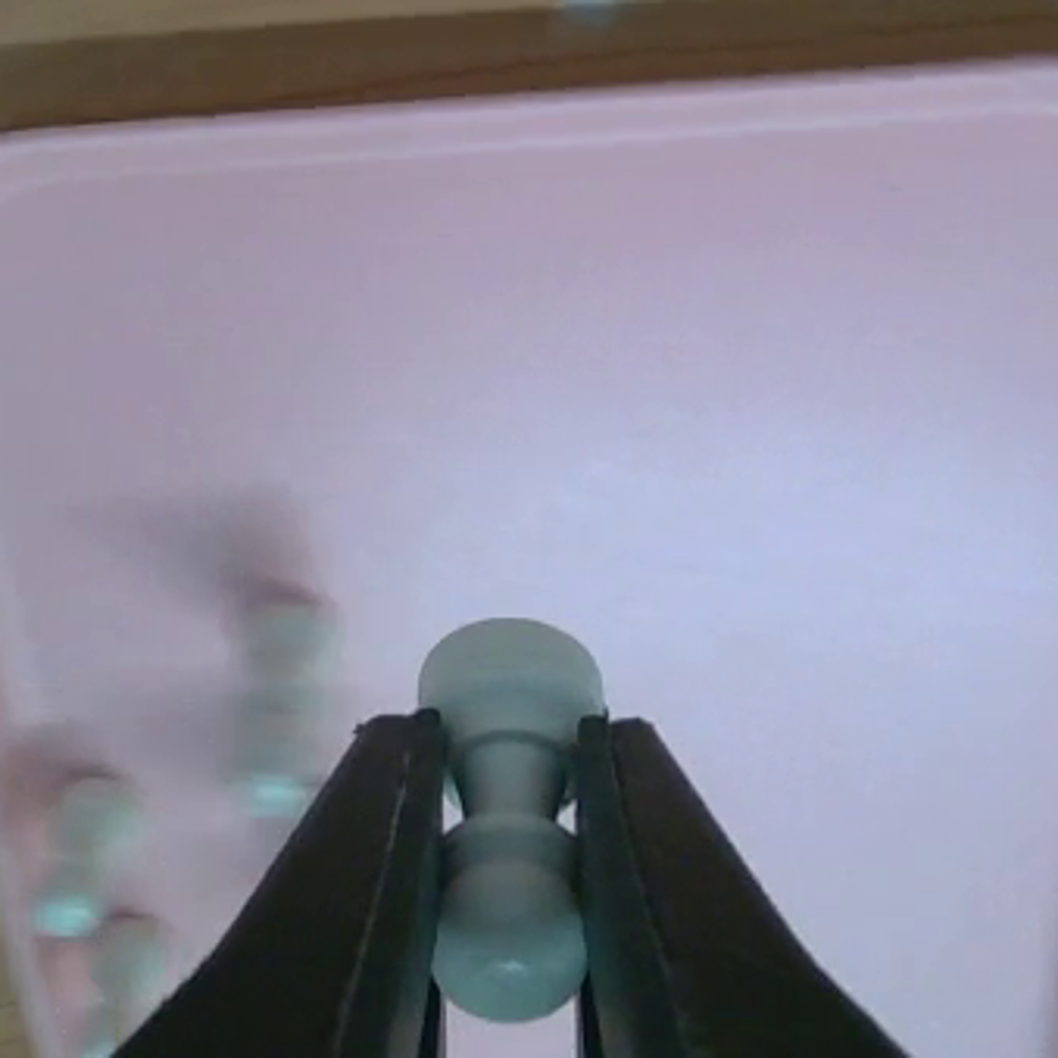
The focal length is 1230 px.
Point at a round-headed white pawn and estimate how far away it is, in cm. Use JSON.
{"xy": [510, 685], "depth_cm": 10.1}
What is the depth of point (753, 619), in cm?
22.6
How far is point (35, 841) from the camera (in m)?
0.23
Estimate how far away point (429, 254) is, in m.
0.20
